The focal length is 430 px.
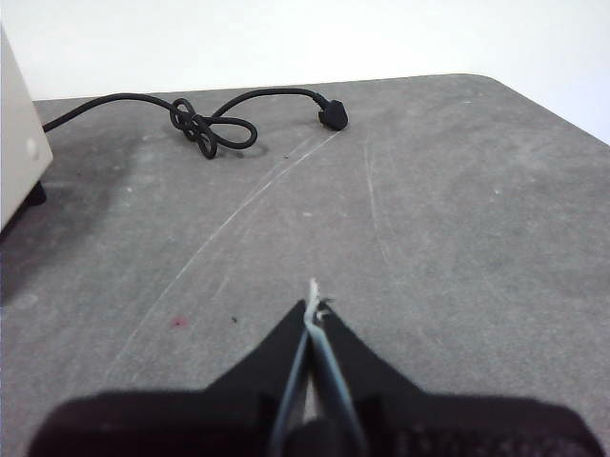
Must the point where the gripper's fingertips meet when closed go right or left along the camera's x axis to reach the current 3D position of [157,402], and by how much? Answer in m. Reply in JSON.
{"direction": "left", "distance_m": 0.020}

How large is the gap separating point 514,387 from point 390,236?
0.152m

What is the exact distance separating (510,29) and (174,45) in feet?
1.773

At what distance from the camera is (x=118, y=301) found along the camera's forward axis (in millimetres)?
301

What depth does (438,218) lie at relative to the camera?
1.246ft

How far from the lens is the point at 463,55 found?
727 millimetres

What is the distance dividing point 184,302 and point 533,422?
0.273 meters

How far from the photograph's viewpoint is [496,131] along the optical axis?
53.9 cm

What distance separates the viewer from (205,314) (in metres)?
0.290

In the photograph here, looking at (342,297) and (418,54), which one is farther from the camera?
(418,54)

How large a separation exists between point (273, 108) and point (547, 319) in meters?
0.472

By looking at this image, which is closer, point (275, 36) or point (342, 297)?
point (342, 297)

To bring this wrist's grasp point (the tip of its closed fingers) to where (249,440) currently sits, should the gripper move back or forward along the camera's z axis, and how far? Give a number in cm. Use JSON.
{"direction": "back", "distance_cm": 8.1}

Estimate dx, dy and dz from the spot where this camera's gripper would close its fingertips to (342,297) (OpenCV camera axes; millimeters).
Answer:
(21, 23, 167)

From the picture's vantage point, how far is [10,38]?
636 millimetres

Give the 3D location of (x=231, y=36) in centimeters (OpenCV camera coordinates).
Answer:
(-12.7, -29.9, 67.5)

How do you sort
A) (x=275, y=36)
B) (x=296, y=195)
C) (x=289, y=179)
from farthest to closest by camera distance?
1. (x=275, y=36)
2. (x=289, y=179)
3. (x=296, y=195)

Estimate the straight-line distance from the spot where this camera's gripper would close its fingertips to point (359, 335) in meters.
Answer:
0.148

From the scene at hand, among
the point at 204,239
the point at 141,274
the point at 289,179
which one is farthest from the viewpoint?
the point at 289,179

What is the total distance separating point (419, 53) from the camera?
28.33 inches

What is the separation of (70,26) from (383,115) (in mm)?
482

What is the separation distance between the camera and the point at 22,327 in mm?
282

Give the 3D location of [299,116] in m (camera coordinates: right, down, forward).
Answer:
(-0.018, -0.155, 0.599)

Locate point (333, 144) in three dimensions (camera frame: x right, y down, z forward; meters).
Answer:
(0.025, -0.101, 0.523)

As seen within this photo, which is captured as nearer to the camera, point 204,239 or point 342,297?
point 342,297

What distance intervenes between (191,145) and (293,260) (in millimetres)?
263

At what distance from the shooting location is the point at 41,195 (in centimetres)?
41.1
